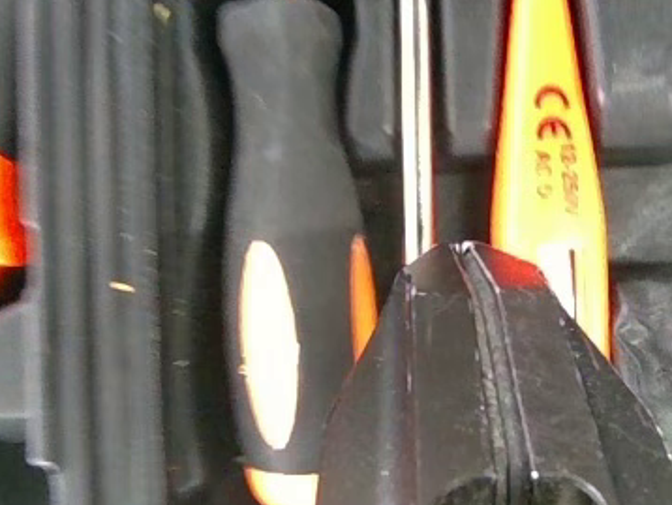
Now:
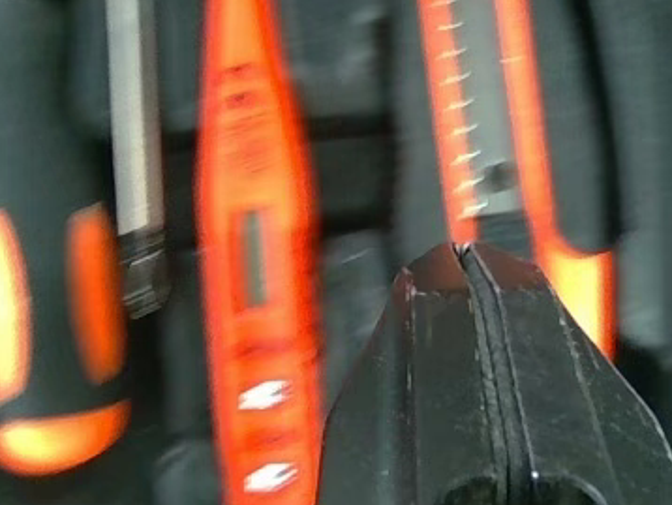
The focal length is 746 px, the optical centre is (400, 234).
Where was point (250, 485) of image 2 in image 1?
out of view
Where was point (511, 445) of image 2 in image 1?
on the gripper
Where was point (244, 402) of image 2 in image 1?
hidden
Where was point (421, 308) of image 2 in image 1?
on the gripper
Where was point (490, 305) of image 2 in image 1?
on the gripper
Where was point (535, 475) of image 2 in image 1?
on the gripper
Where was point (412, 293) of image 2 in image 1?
on the gripper
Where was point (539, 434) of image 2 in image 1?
on the gripper
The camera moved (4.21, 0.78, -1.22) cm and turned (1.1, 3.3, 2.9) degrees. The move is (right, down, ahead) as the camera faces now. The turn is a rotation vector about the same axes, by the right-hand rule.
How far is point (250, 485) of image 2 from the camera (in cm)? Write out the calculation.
Same point in image 1: out of view, so can't triangulate
Estimated depth ≈ 12.7 cm
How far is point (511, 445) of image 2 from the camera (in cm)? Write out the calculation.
Same point in image 1: it moves with the camera, so can't triangulate
Estimated depth ≈ 6.1 cm
